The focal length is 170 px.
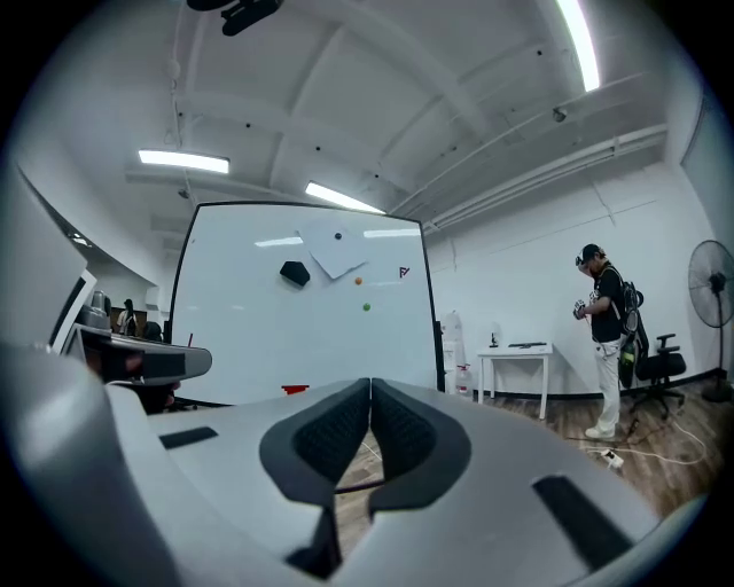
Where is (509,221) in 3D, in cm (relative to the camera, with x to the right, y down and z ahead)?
(217.6, -109.7, 215.3)

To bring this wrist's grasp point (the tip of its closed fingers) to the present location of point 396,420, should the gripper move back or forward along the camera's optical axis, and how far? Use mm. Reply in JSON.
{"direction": "back", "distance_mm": 29}

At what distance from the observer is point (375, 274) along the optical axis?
0.80 meters

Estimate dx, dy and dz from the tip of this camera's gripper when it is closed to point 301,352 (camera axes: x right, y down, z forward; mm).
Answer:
(-258, 180, 519)

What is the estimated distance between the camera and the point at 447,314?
108.90 inches

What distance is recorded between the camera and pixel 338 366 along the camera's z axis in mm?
658

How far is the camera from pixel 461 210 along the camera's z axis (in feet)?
7.67

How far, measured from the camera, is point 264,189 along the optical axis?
2.58m

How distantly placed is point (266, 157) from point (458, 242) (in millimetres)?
3564

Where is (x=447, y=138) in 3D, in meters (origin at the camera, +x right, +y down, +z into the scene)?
(1.224, -2.419, 2.043)

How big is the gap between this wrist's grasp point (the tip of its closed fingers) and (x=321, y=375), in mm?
617

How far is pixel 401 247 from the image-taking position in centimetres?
88.3

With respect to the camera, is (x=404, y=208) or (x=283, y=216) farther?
(x=404, y=208)

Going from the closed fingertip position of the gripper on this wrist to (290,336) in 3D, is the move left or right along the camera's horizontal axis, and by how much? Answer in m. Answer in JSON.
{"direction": "left", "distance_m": 0.298}

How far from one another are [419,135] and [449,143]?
53.2cm

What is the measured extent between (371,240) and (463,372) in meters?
2.45

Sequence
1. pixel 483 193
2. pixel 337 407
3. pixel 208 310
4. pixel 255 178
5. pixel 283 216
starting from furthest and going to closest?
pixel 255 178, pixel 483 193, pixel 283 216, pixel 208 310, pixel 337 407

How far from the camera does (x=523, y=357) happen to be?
5.010ft

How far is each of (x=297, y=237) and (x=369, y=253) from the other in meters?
0.34

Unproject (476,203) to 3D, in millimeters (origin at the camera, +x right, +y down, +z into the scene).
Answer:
(1567, -1306, 2148)

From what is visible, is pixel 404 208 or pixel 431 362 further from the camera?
pixel 404 208

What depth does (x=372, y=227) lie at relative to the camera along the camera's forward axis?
0.85 m

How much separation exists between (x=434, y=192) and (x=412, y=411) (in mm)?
3495

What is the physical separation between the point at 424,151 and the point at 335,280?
9.762 ft

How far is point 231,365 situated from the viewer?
53.0cm

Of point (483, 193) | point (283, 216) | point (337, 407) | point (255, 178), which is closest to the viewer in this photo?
point (337, 407)

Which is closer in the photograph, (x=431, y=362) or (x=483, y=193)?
(x=431, y=362)
